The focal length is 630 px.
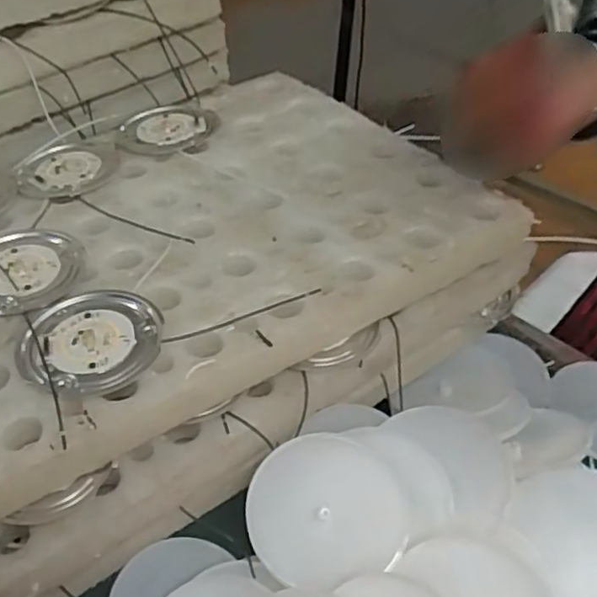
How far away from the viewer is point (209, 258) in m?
0.52

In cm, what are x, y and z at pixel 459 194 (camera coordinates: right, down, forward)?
(13.3, -8.4, 60.5)

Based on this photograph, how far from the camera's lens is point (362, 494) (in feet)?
1.49

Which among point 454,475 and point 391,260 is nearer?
point 454,475

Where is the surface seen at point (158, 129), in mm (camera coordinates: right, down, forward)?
(-152, -171, 687)

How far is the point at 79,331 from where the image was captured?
17.46 inches

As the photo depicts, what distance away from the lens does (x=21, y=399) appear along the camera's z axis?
400mm

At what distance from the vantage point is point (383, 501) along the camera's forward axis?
45.3 cm

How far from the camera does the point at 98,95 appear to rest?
72.6cm

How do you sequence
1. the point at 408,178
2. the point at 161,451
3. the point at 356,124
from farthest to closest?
the point at 356,124 > the point at 408,178 > the point at 161,451

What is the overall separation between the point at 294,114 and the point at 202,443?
0.41 meters

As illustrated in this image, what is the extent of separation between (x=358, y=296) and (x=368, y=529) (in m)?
0.17

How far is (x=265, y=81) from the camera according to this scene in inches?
30.61

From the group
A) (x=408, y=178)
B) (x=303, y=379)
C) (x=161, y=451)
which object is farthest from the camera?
(x=408, y=178)

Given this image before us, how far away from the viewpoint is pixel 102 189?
1.965ft

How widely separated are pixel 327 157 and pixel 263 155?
63 mm

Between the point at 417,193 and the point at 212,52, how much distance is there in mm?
361

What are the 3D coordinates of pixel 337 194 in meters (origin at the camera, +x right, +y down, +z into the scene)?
(0.028, -0.087, 0.600)

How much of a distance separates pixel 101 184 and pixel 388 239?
0.27 metres

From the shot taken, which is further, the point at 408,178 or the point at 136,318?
the point at 408,178

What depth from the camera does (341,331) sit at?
1.631ft

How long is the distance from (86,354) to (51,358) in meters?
0.03
